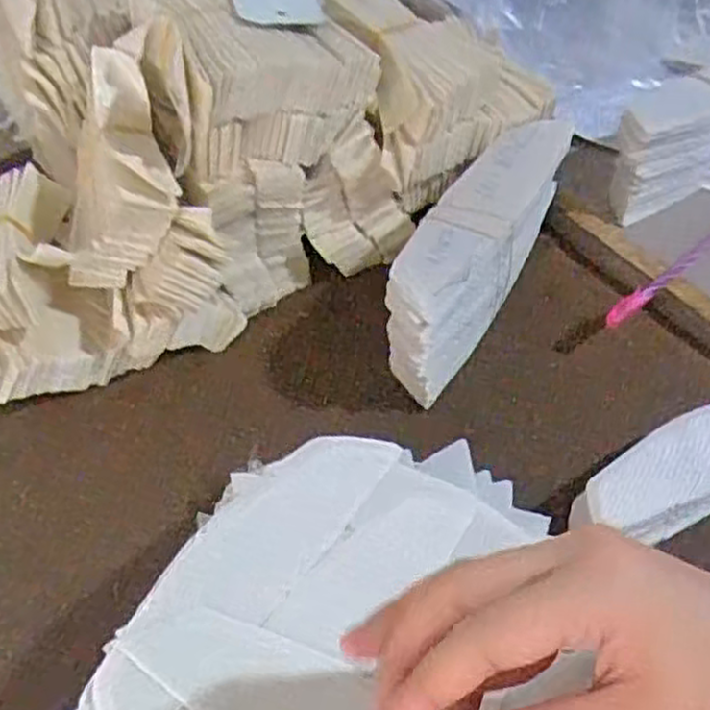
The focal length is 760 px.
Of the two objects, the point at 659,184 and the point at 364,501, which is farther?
the point at 659,184

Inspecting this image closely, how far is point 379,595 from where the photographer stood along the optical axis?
335 mm

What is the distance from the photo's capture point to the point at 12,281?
17.78 inches

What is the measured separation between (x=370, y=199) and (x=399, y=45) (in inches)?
3.80

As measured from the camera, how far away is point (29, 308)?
46.6cm

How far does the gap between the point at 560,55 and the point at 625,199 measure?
0.676 feet

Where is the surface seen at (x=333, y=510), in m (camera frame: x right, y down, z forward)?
(-0.008, 0.076, 0.362)

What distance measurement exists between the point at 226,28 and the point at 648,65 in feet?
1.337

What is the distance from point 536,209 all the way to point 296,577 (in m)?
0.294

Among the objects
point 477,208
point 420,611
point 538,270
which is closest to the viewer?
point 420,611

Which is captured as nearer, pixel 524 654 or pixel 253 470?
pixel 524 654

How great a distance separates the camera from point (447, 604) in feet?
0.732

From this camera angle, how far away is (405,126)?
1.658 ft

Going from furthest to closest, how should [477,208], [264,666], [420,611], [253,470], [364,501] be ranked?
[477,208]
[253,470]
[364,501]
[264,666]
[420,611]

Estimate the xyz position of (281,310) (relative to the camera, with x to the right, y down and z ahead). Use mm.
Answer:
(-48, -28, 556)

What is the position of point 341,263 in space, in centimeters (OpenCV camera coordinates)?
(-0.6, -6.2, 56.1)

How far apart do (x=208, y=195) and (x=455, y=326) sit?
167 millimetres

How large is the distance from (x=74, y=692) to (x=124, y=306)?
0.719 ft

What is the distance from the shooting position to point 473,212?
0.502 meters

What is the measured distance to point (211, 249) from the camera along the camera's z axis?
1.556 ft

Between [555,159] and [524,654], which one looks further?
[555,159]

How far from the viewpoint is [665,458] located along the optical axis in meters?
0.421

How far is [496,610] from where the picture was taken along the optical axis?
20.9 centimetres
